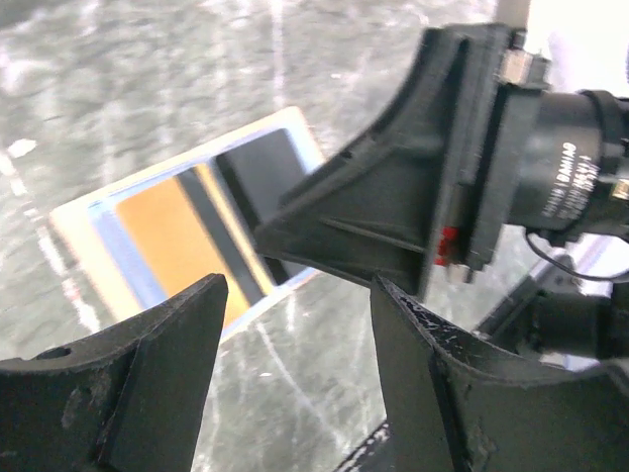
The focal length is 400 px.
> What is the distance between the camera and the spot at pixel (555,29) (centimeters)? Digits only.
53.6
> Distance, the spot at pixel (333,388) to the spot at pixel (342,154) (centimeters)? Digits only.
16.2
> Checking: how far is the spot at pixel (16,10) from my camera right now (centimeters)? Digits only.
18.2
